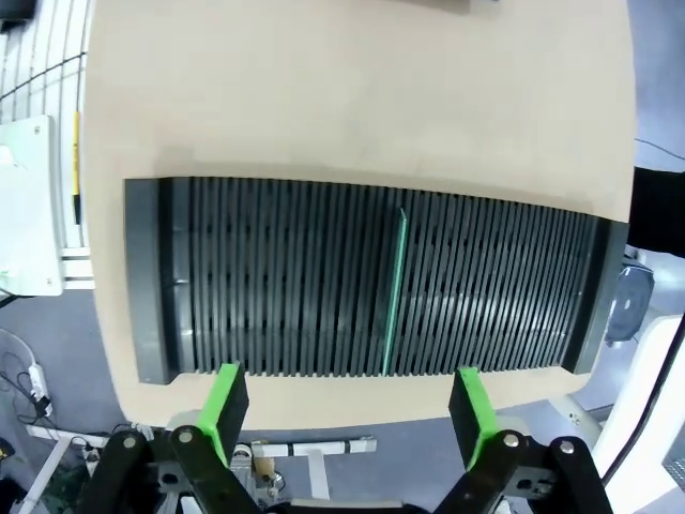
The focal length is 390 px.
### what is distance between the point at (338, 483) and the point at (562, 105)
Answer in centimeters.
173.3 cm

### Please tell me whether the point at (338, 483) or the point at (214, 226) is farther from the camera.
the point at (338, 483)

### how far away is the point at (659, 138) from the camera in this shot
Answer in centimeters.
131.4 cm

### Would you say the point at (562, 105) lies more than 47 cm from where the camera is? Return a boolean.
false

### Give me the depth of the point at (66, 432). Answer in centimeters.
131.8 cm

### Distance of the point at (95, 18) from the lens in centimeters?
24.9 cm

